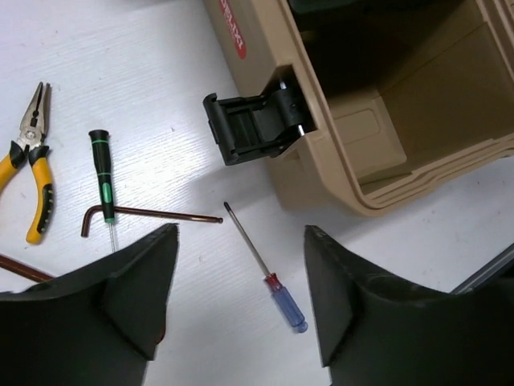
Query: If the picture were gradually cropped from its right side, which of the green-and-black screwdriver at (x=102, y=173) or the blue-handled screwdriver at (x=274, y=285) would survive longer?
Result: the green-and-black screwdriver
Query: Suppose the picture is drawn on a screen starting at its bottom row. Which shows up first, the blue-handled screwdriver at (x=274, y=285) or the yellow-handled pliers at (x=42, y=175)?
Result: the blue-handled screwdriver
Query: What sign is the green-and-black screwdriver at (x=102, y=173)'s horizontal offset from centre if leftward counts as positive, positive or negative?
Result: positive
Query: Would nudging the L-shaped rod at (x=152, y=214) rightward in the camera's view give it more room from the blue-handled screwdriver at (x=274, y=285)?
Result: no
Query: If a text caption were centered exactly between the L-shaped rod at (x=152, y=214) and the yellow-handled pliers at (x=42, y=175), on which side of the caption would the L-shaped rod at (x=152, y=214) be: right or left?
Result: right
